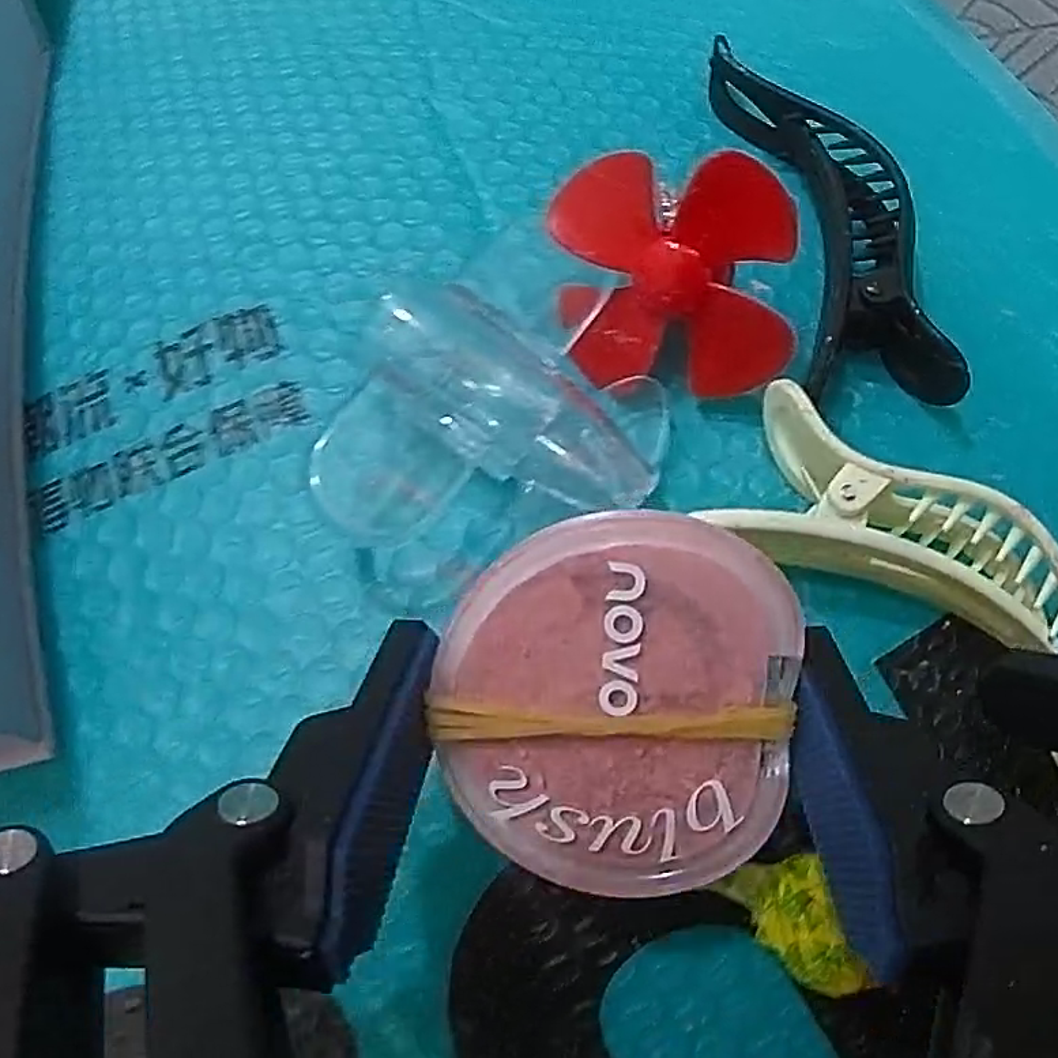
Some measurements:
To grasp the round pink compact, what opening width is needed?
Best guess: 1.6 in.
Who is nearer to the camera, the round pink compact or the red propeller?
It's the round pink compact.
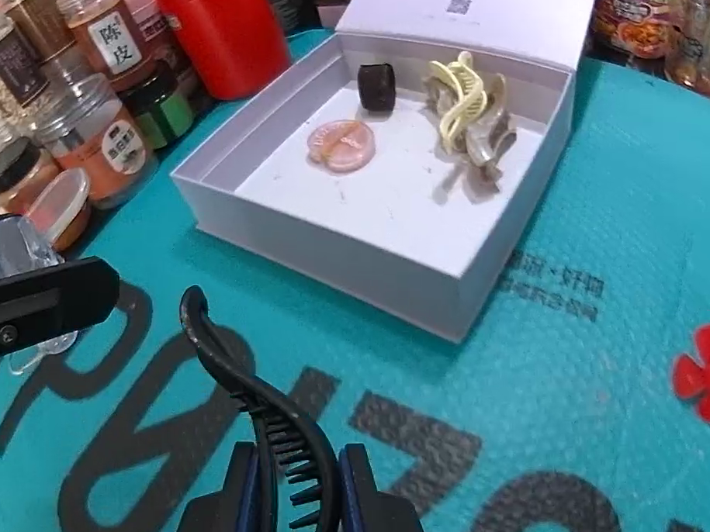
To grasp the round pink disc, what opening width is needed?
Best guess: 2.0 in.
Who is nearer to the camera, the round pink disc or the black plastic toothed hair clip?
It's the black plastic toothed hair clip.
